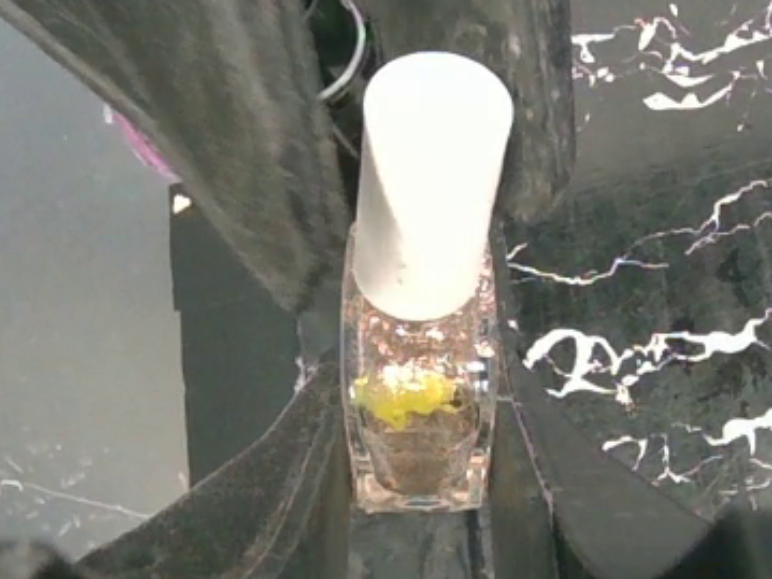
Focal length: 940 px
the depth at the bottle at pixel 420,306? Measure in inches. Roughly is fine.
4 inches

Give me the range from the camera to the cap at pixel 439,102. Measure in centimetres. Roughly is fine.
10 centimetres

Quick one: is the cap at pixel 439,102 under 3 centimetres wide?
yes

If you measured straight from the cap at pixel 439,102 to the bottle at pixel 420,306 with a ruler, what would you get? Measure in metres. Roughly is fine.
0.03 metres

